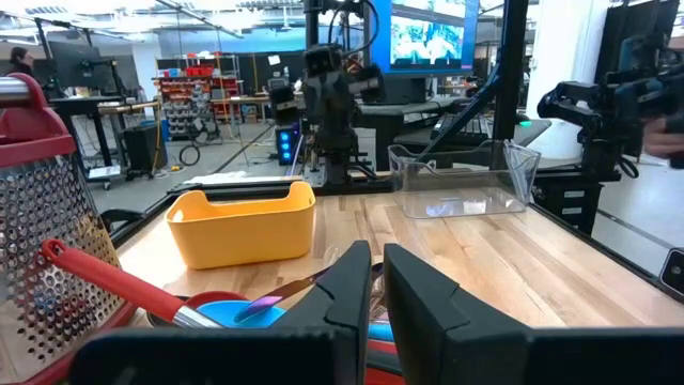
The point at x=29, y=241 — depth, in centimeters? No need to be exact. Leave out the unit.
28
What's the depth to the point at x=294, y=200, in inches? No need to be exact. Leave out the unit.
23
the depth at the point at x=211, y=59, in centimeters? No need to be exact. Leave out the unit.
435
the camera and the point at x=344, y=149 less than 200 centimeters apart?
Yep.
